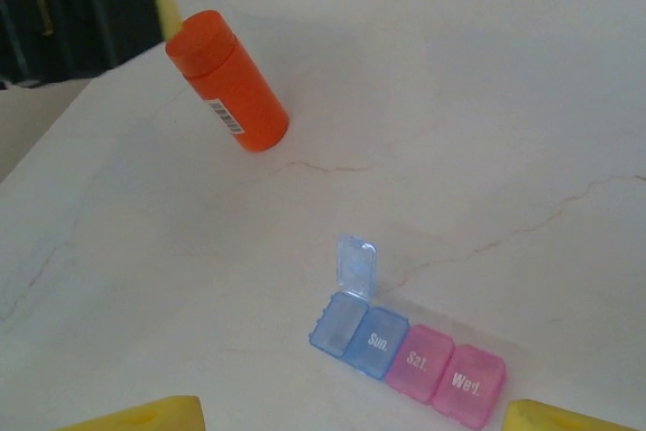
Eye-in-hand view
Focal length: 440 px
Input: Tell me if the orange bottle at 205,51 is wider than 100 millimetres. Write 1 for yes and 0 for no.
Output: 0
